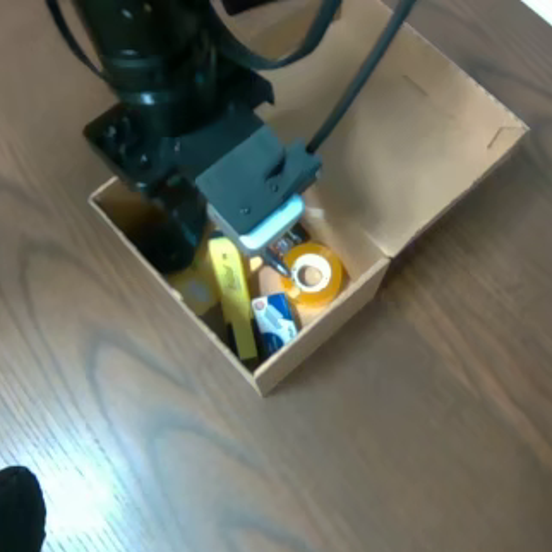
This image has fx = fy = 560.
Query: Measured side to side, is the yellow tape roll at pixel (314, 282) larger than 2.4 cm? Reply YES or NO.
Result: YES
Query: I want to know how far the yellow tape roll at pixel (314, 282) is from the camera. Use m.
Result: 0.496 m, roughly.
